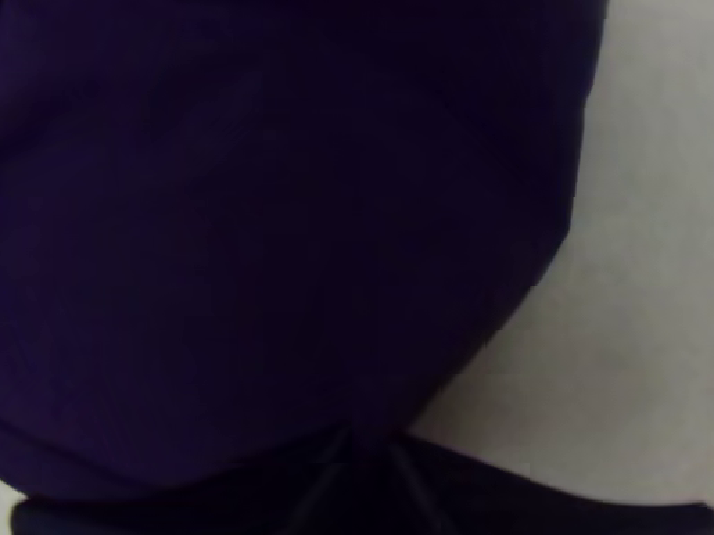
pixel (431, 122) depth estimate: 12 cm.
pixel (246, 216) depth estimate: 12 cm.
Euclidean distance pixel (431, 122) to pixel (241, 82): 5 cm.
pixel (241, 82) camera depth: 12 cm.
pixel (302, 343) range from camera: 12 cm.
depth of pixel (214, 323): 12 cm.
